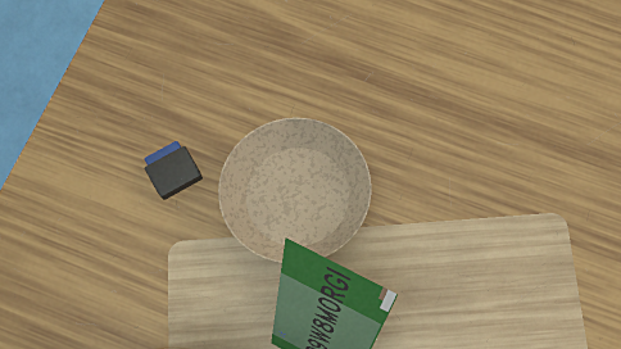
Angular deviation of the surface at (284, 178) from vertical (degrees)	90
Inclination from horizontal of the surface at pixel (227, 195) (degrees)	52
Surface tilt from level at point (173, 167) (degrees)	0
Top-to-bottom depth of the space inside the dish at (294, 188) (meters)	0.02
